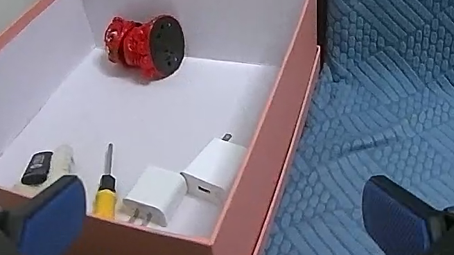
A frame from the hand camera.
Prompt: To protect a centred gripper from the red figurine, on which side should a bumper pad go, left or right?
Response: Left

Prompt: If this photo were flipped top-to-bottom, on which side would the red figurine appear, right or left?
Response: Left

